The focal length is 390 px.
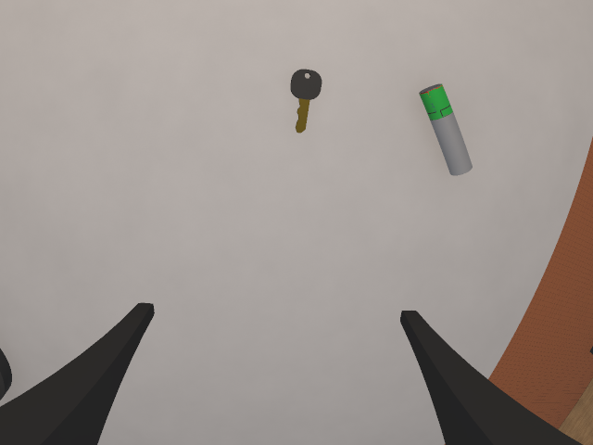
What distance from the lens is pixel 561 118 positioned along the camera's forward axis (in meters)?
0.279

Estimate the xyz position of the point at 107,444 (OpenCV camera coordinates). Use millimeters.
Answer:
(-191, 229, 320)

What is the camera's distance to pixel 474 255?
0.303 meters

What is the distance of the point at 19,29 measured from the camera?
209mm

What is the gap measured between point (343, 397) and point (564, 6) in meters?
0.407

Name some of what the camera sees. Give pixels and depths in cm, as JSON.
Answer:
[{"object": "key", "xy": [305, 94], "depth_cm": 24.8}, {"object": "battery", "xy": [446, 129], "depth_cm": 25.2}]

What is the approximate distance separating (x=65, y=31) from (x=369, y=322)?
1.057 ft

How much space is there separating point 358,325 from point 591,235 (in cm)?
134.6

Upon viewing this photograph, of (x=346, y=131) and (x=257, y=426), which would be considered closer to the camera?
(x=346, y=131)

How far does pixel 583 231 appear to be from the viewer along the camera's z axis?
1143 mm

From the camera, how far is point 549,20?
0.253 metres

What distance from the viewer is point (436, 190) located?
11.12 inches

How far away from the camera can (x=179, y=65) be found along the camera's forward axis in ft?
0.773

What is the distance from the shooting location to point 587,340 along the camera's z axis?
131.3cm

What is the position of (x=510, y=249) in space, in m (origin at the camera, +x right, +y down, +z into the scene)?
(0.189, 0.024, 0.307)

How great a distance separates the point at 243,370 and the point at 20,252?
209 millimetres

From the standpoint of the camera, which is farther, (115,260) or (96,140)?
(115,260)
